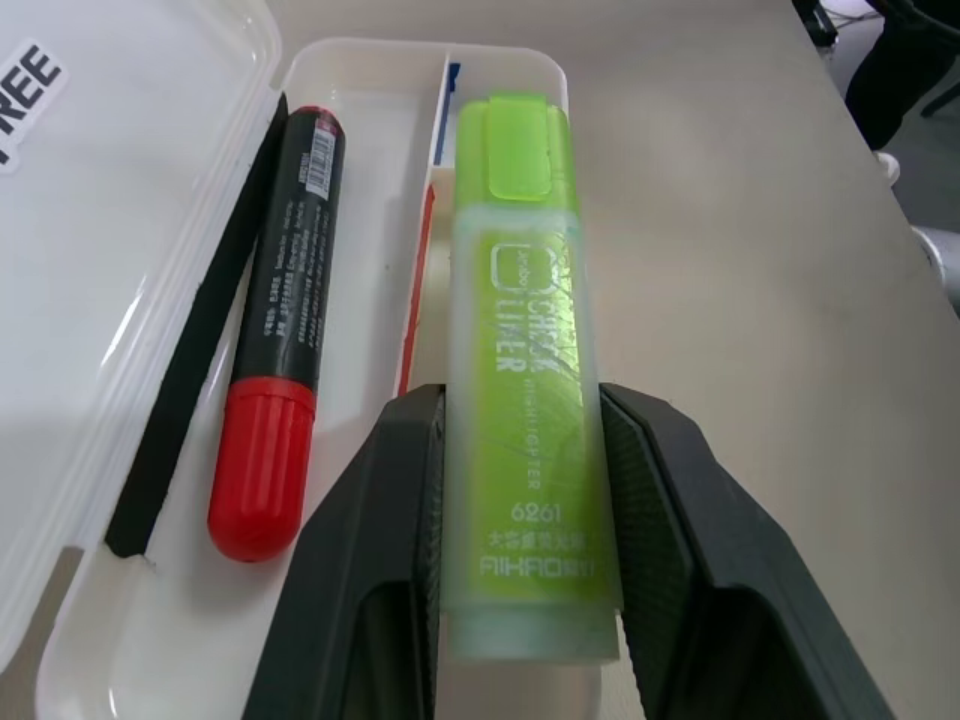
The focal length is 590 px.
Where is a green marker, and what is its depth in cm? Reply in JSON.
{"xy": [528, 375], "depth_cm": 9.1}
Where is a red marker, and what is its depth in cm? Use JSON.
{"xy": [278, 407], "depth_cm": 11.7}
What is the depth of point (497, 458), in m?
0.085
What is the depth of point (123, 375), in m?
0.113
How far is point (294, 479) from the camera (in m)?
0.114
